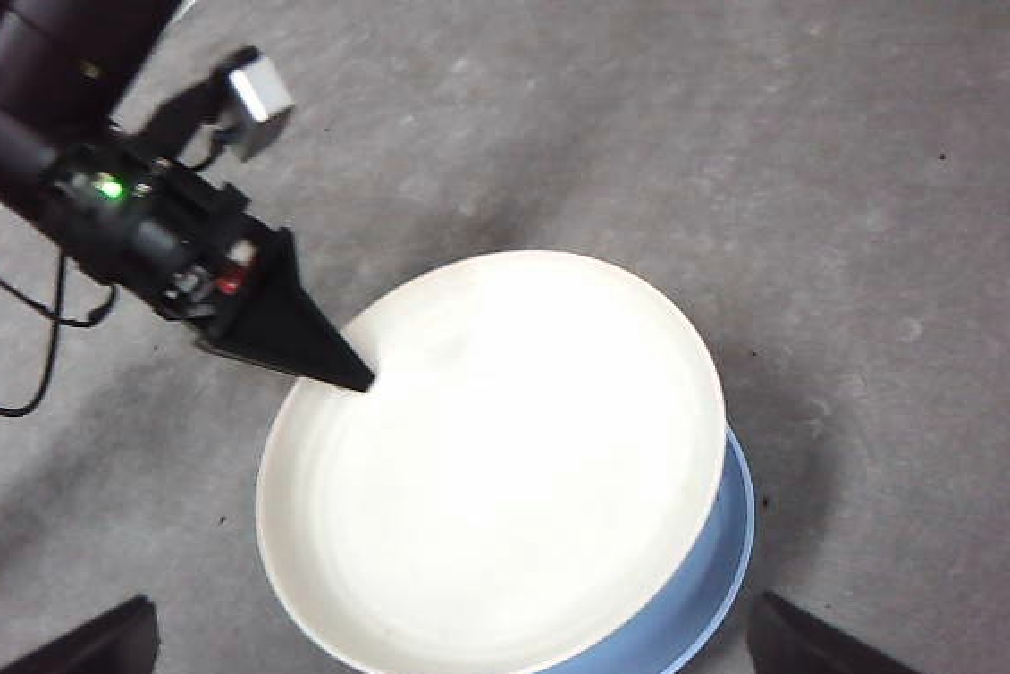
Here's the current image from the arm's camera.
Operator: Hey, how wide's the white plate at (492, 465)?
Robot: 7.7 inches
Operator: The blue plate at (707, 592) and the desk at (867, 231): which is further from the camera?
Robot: the desk
